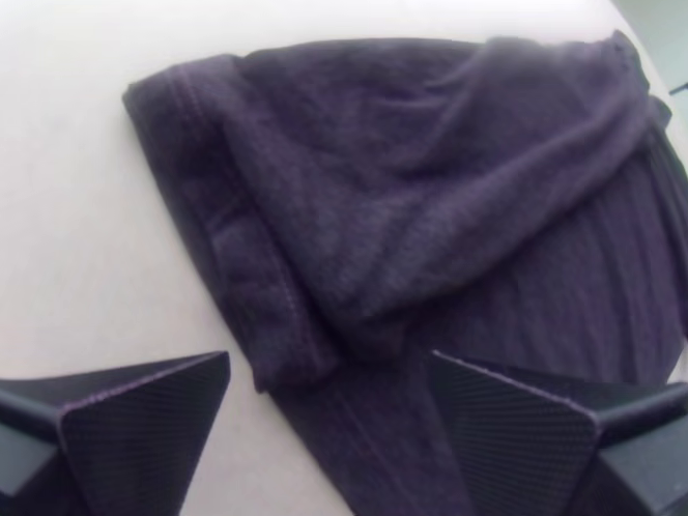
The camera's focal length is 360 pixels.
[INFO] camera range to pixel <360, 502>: 0.142 meters
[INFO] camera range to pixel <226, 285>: 0.133 meters
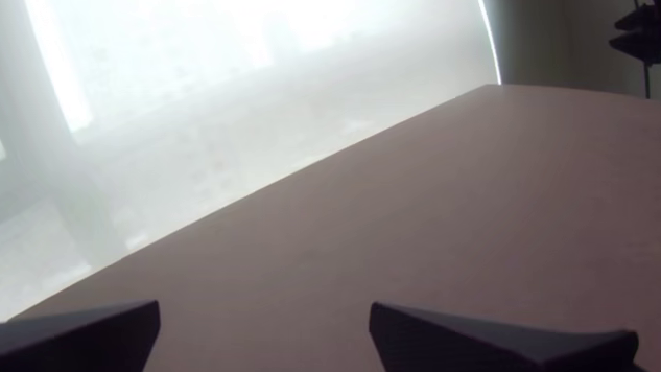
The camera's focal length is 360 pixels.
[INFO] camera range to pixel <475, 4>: 1.051 meters
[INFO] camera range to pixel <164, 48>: 0.565 meters
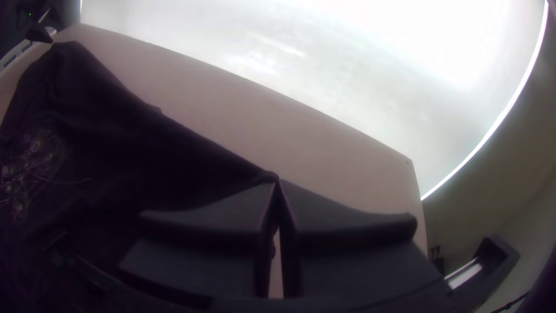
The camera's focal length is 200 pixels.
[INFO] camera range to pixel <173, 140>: 0.211 meters
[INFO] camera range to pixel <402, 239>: 0.037 meters
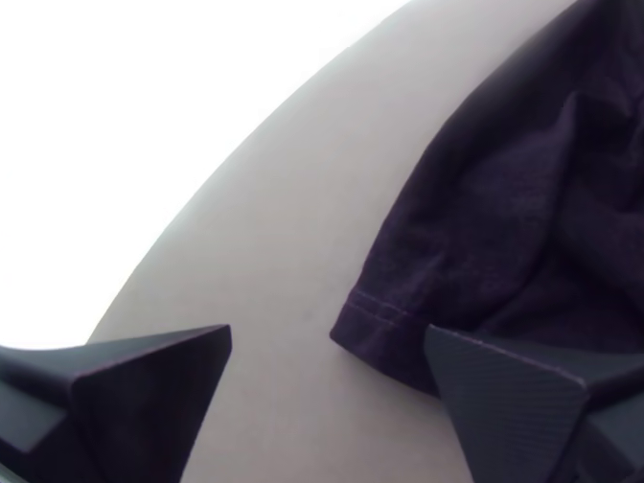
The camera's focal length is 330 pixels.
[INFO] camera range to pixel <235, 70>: 0.323 meters
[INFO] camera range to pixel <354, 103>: 0.240 meters
